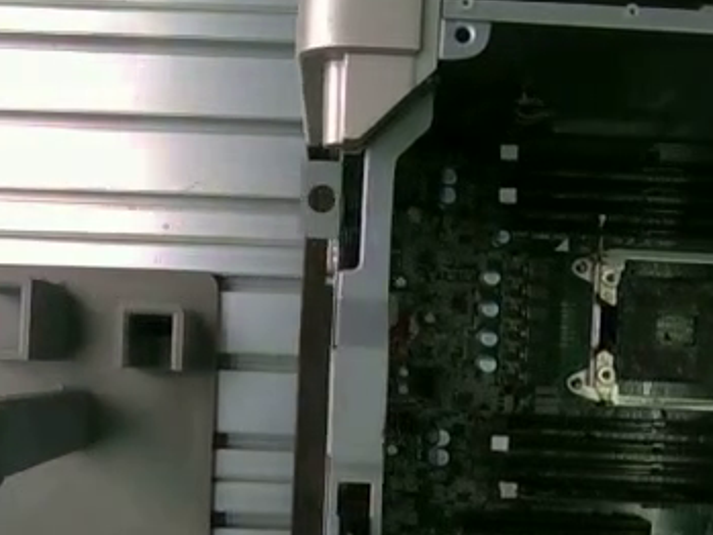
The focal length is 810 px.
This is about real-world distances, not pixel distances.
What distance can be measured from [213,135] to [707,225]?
24.6 centimetres

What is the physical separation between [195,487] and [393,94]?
0.233 m

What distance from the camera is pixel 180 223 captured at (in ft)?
1.353

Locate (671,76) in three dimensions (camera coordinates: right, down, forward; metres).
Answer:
(0.113, -0.068, 0.304)

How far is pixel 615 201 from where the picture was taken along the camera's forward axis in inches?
15.63

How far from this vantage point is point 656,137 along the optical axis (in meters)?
0.398

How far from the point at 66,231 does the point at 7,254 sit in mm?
32

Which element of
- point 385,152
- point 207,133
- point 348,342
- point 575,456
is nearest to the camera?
point 348,342

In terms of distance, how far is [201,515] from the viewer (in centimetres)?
39.1

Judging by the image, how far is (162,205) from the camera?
413mm

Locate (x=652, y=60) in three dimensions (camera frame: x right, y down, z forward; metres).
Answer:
(0.100, -0.069, 0.285)

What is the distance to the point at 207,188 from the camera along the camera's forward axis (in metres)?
0.415

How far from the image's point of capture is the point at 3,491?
0.387 m

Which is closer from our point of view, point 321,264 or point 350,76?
point 350,76

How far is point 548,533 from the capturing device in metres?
0.380

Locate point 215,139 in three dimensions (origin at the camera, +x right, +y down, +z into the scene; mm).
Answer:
(-72, -64, 418)

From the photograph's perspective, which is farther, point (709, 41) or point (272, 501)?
point (272, 501)

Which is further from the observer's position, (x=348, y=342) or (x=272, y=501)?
(x=272, y=501)

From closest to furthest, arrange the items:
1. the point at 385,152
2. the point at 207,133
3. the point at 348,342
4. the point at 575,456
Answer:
the point at 348,342 → the point at 385,152 → the point at 575,456 → the point at 207,133

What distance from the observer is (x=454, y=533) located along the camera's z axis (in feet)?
1.245

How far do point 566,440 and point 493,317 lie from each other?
0.068 meters

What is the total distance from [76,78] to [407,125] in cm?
22.9

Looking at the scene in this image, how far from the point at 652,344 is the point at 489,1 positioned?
0.682 ft
